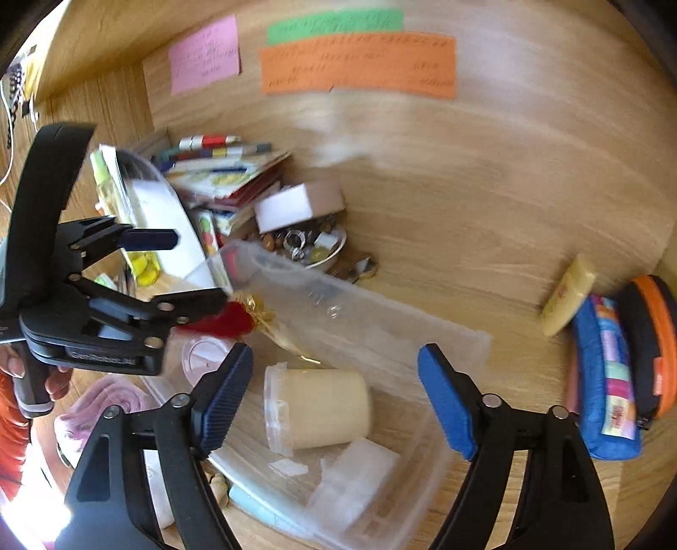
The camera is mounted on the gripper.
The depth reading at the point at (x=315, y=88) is 21.9cm.
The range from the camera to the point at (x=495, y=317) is 26.1cm.
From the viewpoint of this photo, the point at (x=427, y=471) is 15.5cm away.
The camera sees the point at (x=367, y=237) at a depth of 31.6cm.
